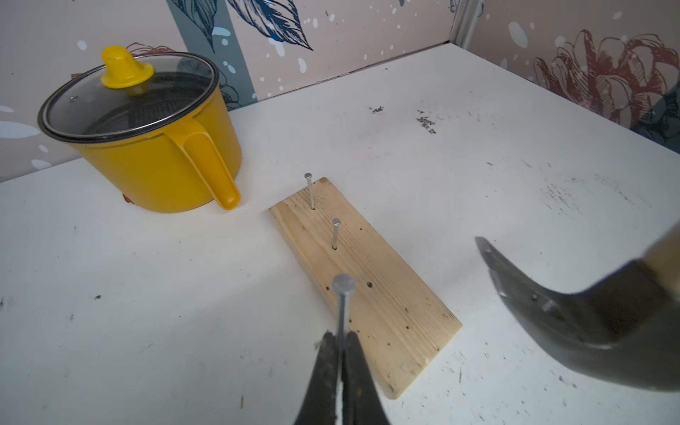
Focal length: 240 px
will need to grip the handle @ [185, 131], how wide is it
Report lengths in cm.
2.7 cm
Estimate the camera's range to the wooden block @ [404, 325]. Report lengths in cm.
19.8 cm
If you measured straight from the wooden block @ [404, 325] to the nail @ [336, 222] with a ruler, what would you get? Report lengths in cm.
10.6 cm
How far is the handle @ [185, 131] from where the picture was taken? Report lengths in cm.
22.6 cm
